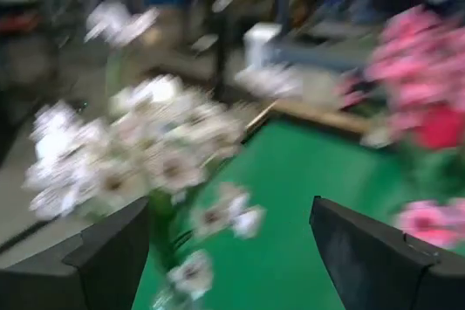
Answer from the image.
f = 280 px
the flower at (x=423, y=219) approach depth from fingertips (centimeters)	10
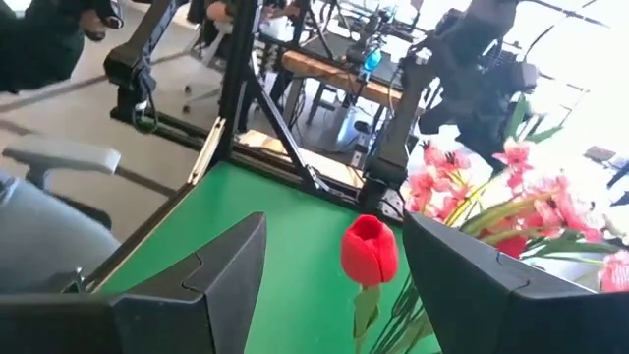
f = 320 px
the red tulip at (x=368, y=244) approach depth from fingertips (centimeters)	5
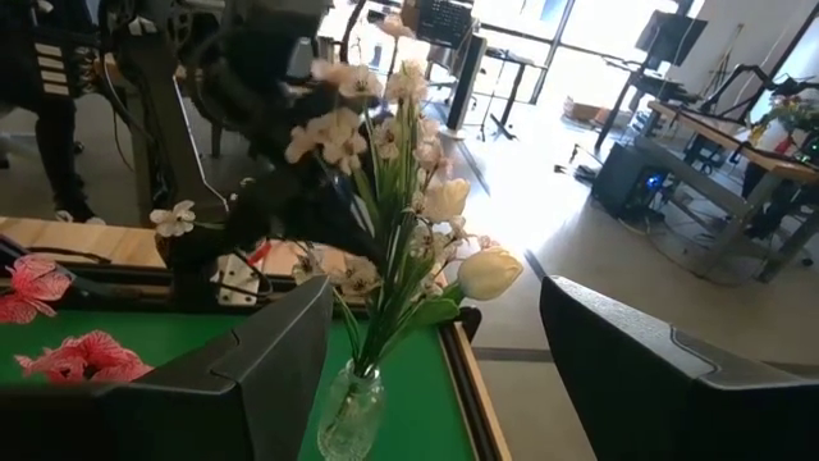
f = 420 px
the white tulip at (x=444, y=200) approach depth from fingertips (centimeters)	23
